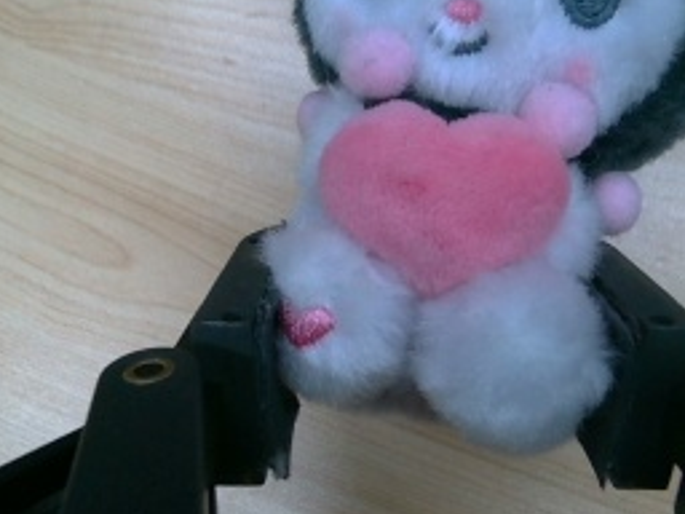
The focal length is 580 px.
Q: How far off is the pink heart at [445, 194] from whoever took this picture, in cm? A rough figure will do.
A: 7
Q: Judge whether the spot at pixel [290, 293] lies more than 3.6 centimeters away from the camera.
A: yes
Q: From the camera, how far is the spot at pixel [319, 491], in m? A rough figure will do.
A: 0.14
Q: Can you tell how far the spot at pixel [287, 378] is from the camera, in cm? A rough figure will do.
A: 8
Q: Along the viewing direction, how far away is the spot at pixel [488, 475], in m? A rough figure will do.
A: 0.14
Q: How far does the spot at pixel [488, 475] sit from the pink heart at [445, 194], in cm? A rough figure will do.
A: 10
